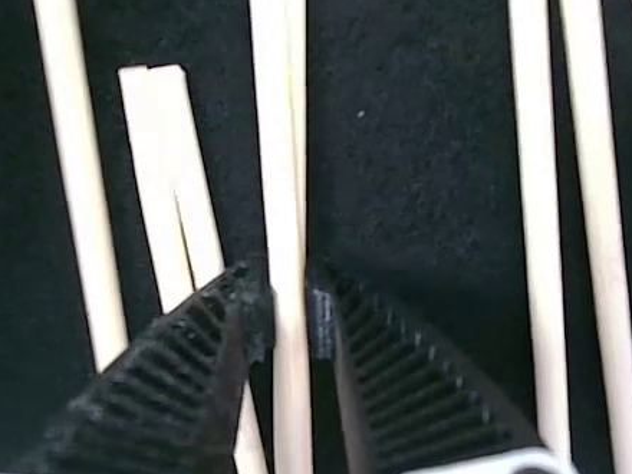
camera-to-point (56, 339) distance (centimeters): 12.5
camera-to-point (351, 141) distance (centimeters): 11.4
camera-to-point (486, 95) distance (centimeters): 11.1
camera-to-point (427, 385) distance (centimeters): 9.5
